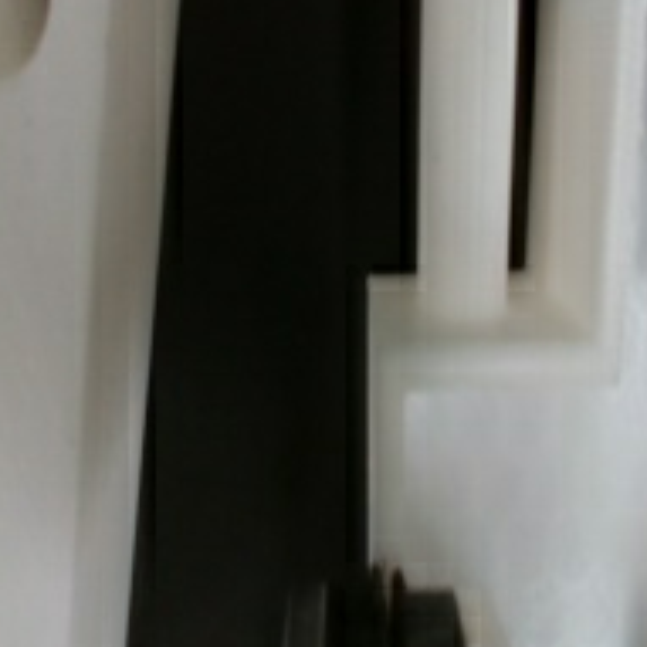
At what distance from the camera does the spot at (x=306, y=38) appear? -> Its depth is about 10.3 centimeters.
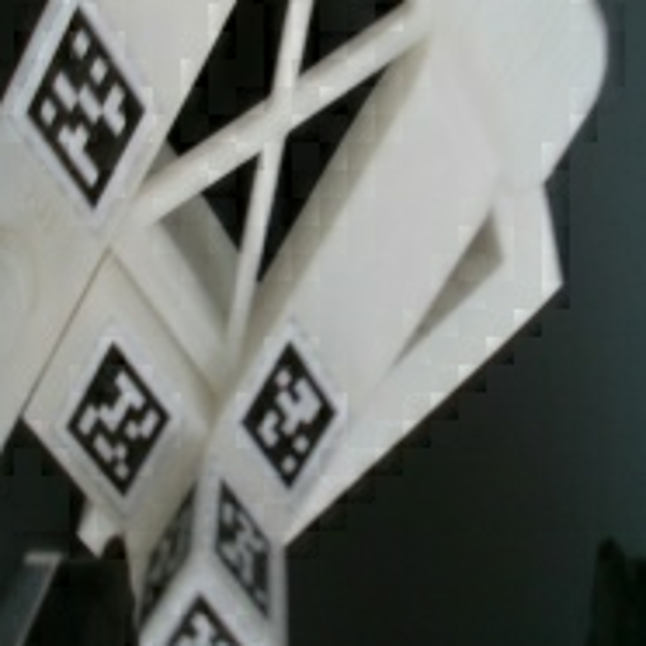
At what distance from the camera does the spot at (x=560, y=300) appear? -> Its depth is about 26.8 centimeters.
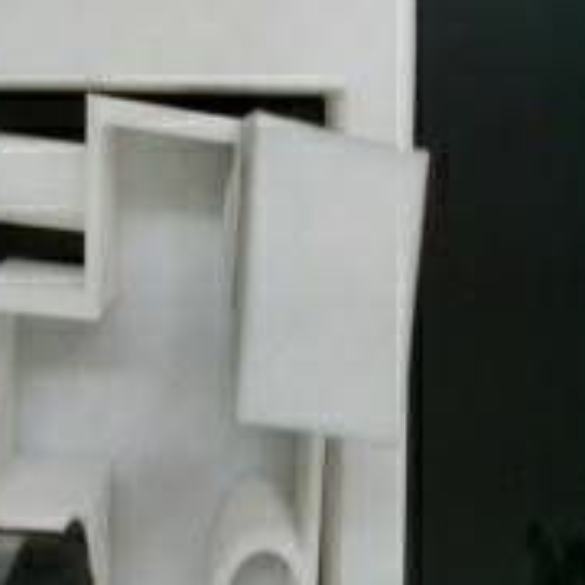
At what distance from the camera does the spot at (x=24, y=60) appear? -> Its depth is about 13.5 centimeters.
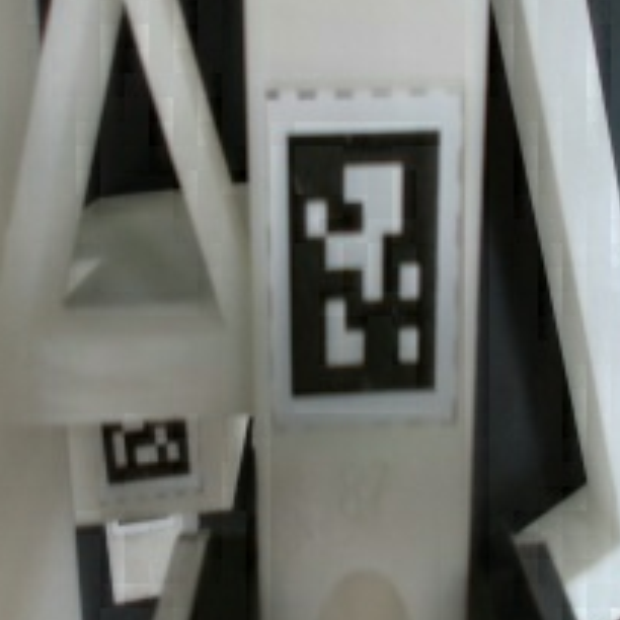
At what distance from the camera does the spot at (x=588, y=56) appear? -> Its depth is about 16.7 centimeters.
